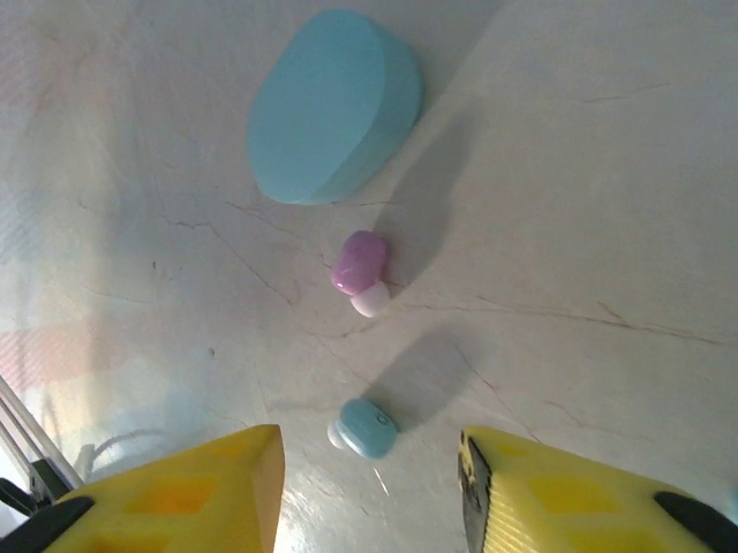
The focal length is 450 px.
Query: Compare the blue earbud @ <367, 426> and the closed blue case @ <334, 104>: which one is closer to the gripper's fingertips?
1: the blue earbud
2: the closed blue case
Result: 1
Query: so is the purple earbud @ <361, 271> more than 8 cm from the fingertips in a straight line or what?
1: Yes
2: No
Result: 2
